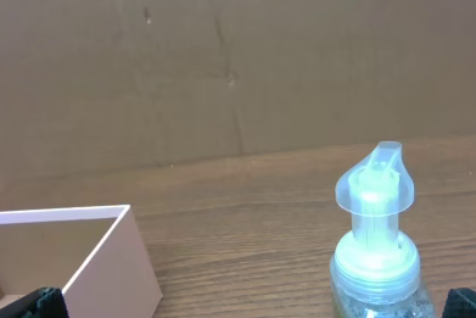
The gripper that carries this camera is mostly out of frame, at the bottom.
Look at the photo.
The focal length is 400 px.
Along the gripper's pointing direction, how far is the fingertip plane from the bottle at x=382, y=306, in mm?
74 millimetres
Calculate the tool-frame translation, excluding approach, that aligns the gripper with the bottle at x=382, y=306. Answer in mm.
Right by 65 millimetres and down by 70 millimetres
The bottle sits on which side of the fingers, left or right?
Right
